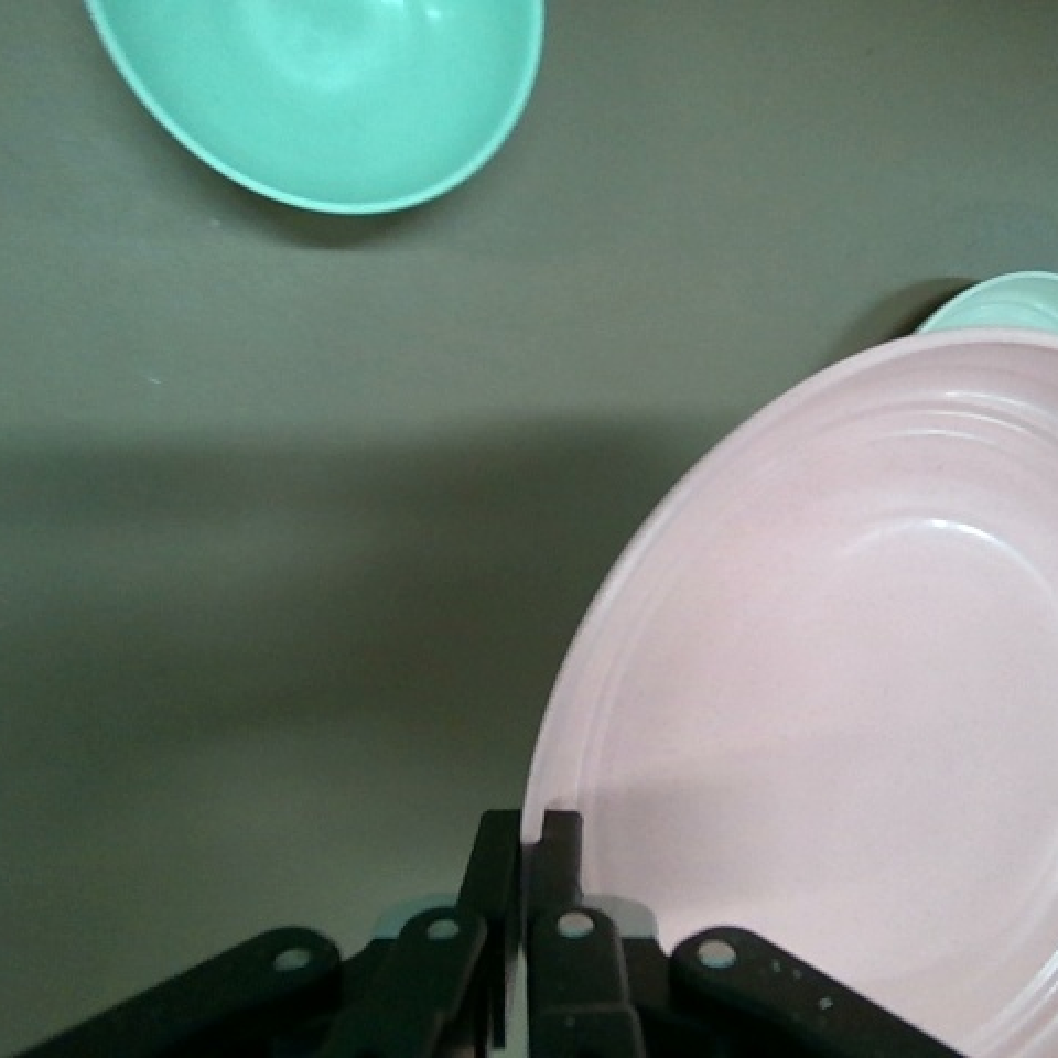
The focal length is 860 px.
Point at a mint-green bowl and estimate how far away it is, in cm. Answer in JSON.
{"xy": [333, 104], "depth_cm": 30.2}
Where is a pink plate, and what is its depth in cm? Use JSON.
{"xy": [915, 699], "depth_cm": 18.1}
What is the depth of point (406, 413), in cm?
34.7
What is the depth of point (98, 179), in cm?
29.1
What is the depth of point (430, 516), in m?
0.360
